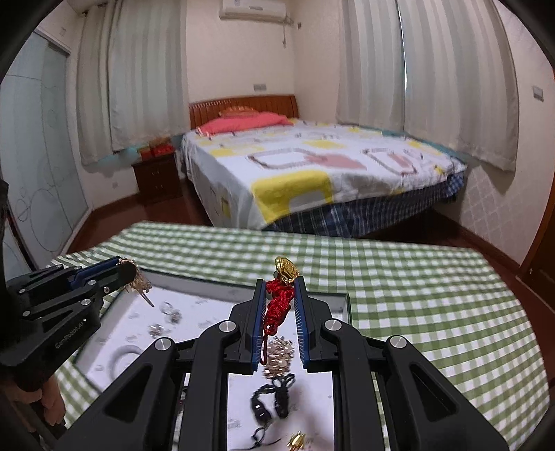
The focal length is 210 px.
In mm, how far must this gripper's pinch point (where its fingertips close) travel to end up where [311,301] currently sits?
35

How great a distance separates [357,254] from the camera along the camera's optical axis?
388 mm

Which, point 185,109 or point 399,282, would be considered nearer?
point 399,282

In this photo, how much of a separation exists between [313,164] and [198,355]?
2.011 feet

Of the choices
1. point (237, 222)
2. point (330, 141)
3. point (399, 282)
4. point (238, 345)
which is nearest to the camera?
point (238, 345)

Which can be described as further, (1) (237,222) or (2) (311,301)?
(1) (237,222)

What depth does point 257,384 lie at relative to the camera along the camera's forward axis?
0.183 metres

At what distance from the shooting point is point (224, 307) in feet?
0.907

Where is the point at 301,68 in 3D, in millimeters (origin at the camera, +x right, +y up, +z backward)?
(268, 2114, -2147)

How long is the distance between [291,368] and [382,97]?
1861 millimetres

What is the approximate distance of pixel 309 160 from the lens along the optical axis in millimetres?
653

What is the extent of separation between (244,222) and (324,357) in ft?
1.528

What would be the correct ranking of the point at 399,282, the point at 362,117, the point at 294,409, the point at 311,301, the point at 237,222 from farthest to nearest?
the point at 362,117 → the point at 237,222 → the point at 399,282 → the point at 294,409 → the point at 311,301

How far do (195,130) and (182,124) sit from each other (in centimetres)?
19.9

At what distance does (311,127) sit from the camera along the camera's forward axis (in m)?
1.751

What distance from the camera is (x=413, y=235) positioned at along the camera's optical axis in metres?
1.149

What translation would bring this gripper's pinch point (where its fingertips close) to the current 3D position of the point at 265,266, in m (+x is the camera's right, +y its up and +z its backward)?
(-0.027, -0.024, -0.242)

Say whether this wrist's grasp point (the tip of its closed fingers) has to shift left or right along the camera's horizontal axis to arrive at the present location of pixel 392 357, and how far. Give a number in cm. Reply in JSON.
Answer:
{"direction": "right", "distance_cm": 3.8}

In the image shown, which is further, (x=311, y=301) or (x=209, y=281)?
(x=209, y=281)

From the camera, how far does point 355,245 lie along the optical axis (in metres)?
0.411

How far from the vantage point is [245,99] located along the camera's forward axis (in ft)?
7.152

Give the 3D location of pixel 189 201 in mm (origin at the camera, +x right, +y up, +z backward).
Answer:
(-868, 293, -1896)

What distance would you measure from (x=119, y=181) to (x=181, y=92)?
1.225m

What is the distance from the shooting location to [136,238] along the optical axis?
0.480 m

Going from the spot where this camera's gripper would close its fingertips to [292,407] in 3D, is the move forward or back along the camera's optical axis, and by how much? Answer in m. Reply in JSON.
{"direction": "forward", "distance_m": 0.029}

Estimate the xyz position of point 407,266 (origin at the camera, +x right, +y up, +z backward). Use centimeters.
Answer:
(23.7, -6.5, -34.2)

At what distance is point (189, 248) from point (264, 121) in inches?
74.46
